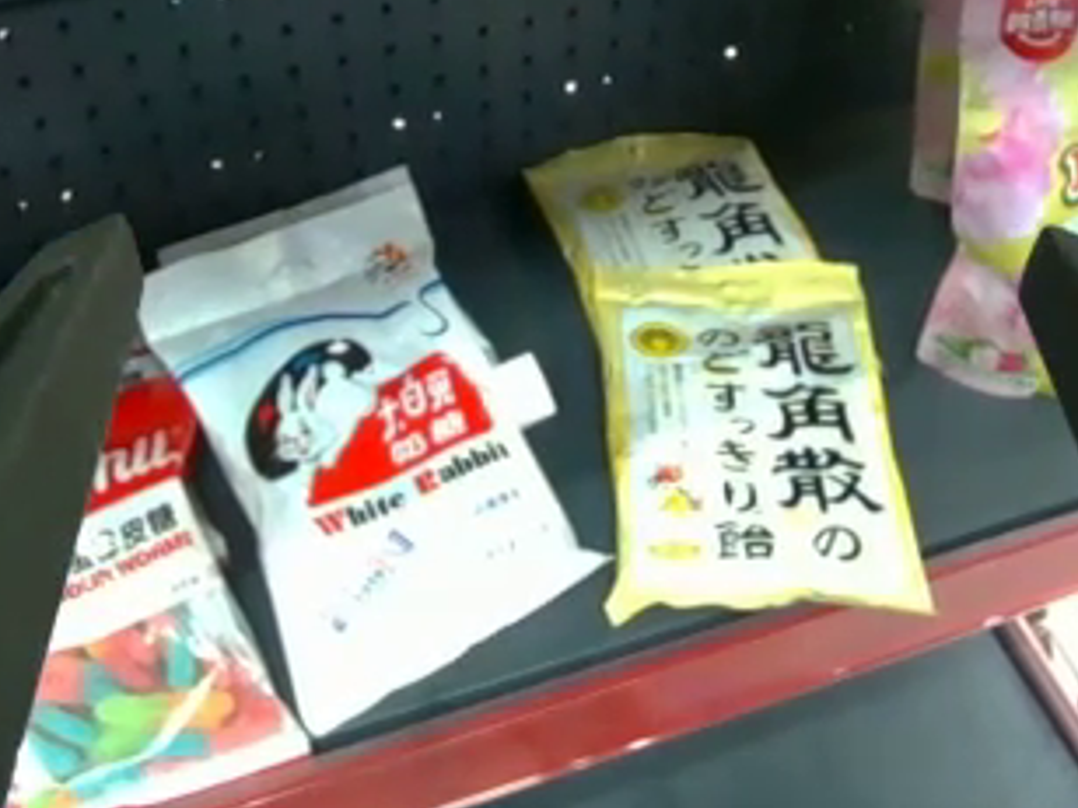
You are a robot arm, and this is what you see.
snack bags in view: Yes
